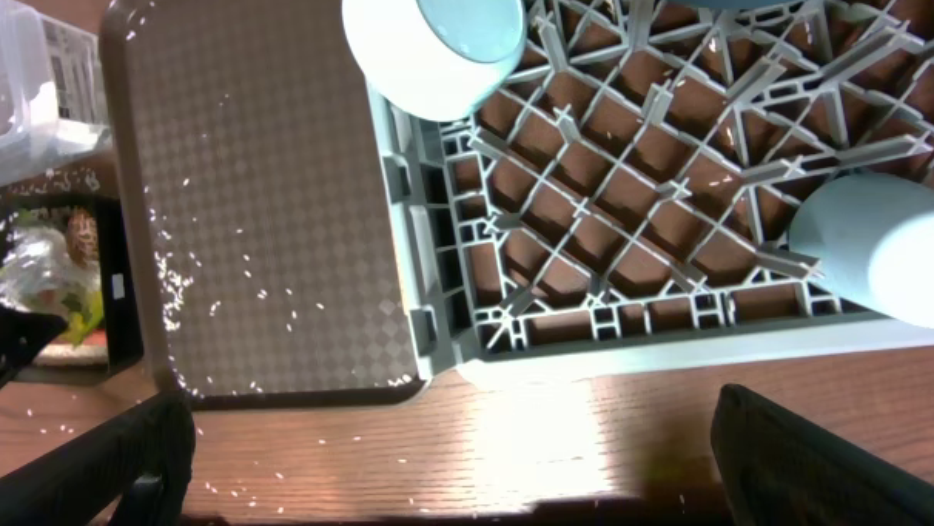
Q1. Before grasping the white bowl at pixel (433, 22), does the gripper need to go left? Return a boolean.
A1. True

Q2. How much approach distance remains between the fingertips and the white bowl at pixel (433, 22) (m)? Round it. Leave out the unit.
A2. 0.23

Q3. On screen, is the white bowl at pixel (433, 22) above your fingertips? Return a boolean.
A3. True

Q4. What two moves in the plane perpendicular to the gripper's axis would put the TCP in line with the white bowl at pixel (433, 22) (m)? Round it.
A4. 0.01 left and 0.07 up

